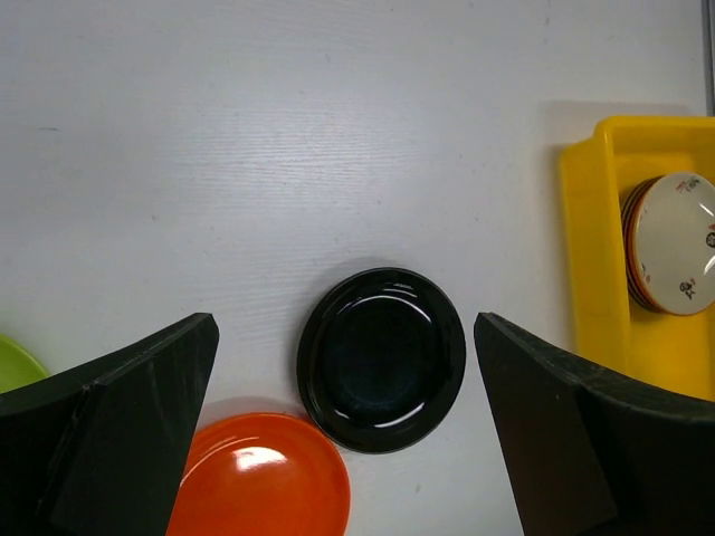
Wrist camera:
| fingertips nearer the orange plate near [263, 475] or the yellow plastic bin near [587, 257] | The orange plate |
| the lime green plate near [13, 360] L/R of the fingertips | Left |
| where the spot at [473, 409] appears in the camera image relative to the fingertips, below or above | Below |
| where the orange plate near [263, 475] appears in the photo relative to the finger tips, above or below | Below |
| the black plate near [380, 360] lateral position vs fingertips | Right 2.2 centimeters |
